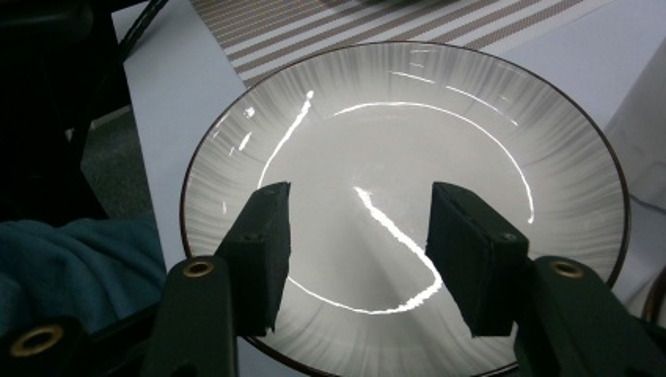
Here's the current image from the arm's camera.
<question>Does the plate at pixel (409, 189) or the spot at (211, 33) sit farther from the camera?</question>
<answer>The spot at (211, 33).</answer>
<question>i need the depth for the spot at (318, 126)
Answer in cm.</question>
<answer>20.4 centimetres.</answer>
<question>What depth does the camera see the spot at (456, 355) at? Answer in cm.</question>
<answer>9.5 centimetres.</answer>
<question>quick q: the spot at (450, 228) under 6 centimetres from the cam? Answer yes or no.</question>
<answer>No.</answer>
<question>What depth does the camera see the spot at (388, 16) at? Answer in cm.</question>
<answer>29.8 centimetres.</answer>
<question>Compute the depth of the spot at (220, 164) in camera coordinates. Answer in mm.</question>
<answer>175 millimetres.</answer>
